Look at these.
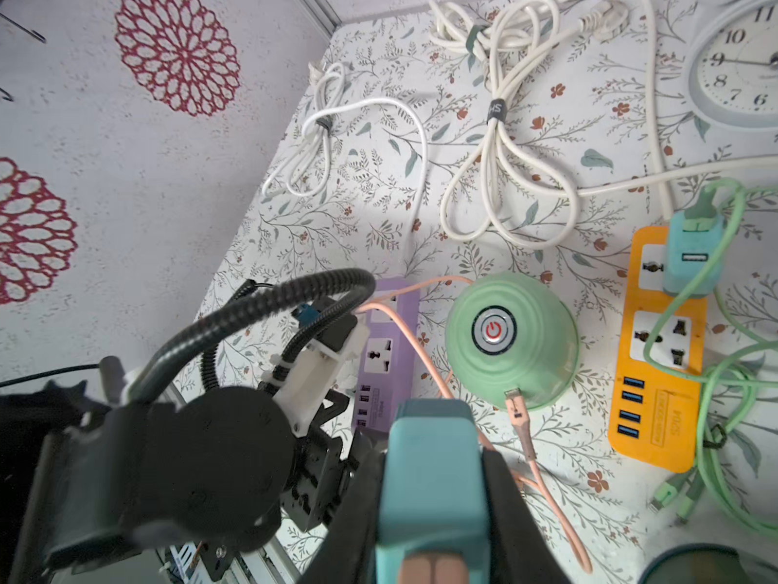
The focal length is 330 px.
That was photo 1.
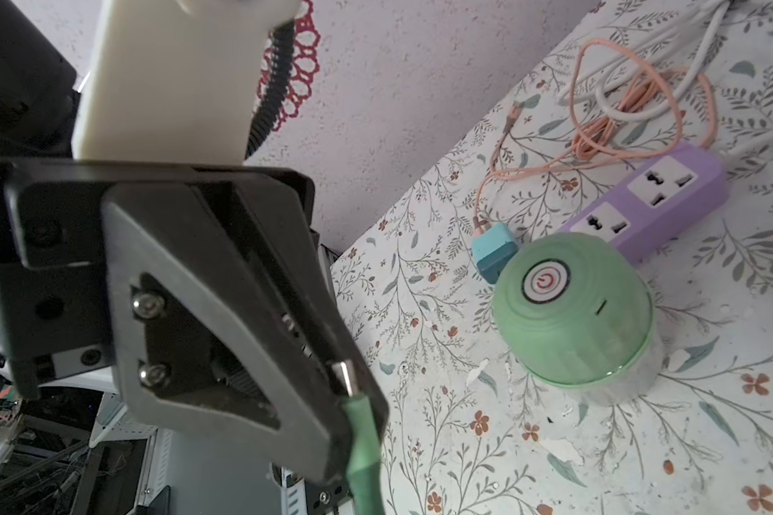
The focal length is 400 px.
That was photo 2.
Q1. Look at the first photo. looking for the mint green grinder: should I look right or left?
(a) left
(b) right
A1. b

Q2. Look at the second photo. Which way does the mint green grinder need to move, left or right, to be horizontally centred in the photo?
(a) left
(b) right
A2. a

